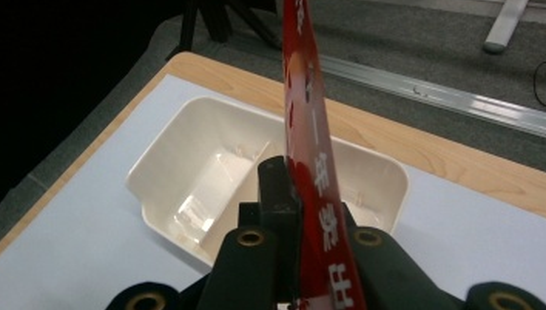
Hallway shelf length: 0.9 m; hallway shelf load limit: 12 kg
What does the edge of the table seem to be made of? Light-coloured wood
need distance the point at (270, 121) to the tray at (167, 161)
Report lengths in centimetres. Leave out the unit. 12.2
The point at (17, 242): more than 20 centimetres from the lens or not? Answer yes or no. Yes
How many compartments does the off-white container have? It has two compartments.
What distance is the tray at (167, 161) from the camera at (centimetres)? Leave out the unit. 35.8
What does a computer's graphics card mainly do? It processes and produces the images shown on the screen.
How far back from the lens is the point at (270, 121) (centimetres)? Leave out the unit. 33.0
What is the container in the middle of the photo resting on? It is resting on a table with a pale sheet over most of its top.
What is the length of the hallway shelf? 0.9 m
